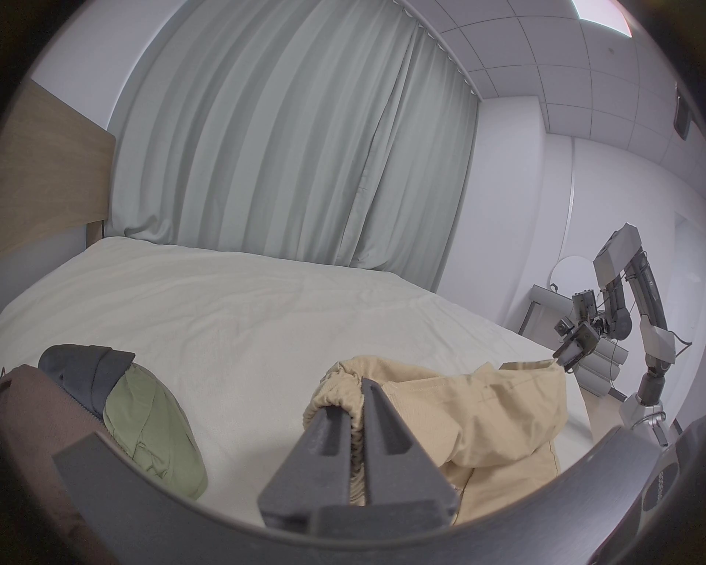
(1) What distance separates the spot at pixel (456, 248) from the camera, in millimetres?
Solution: 1994
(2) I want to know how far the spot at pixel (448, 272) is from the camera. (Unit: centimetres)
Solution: 205.4
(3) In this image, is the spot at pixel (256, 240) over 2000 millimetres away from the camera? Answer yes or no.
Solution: No.
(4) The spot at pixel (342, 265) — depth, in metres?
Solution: 1.384
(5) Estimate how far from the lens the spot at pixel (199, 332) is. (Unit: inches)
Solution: 11.1
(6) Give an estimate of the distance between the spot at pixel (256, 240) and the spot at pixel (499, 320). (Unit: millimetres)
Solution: 2471
